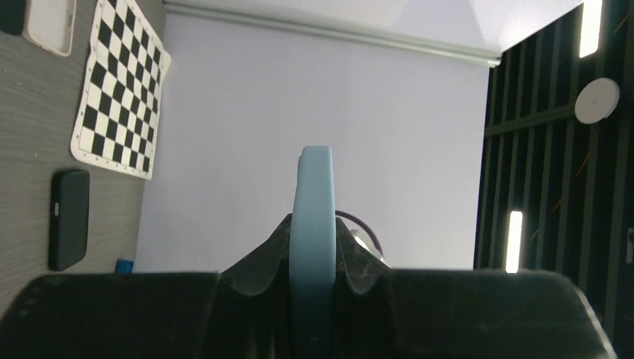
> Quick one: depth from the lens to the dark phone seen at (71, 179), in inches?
19.0 in
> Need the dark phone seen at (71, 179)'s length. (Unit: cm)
15.2 cm
